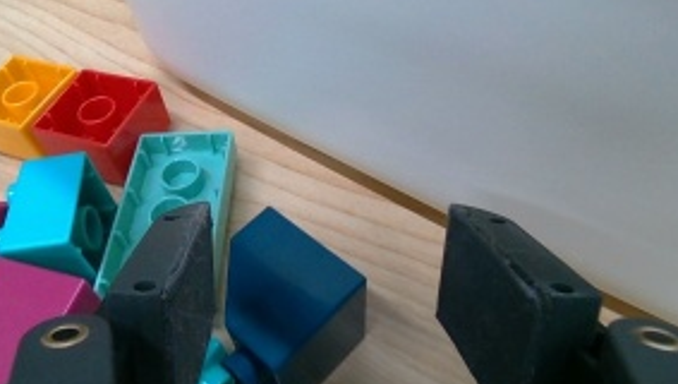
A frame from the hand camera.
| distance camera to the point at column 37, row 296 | 4.5 inches |
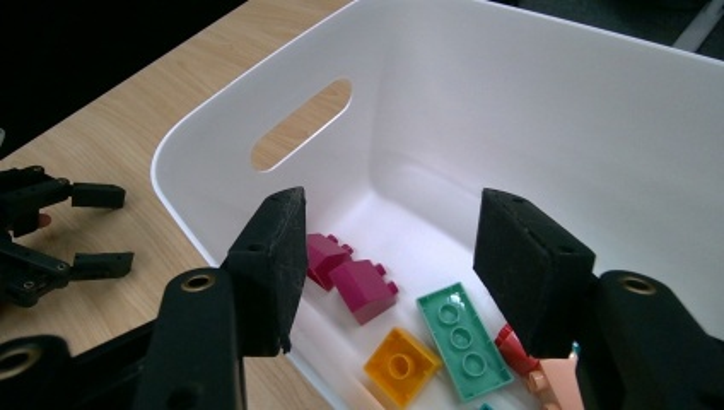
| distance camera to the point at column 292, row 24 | 19.7 inches |
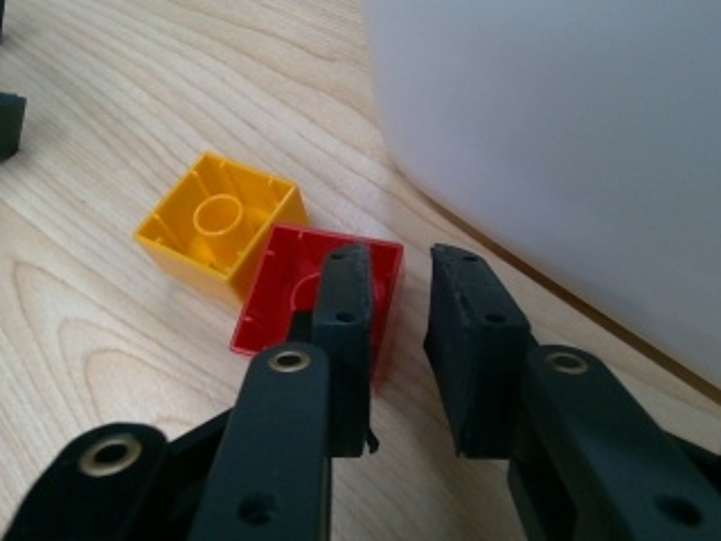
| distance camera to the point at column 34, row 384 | 5.1 inches |
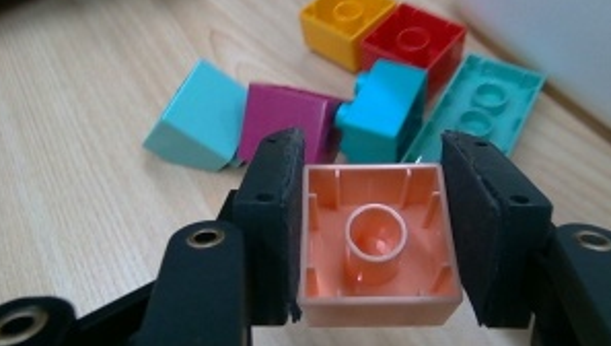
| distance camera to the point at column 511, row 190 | 2.9 inches |
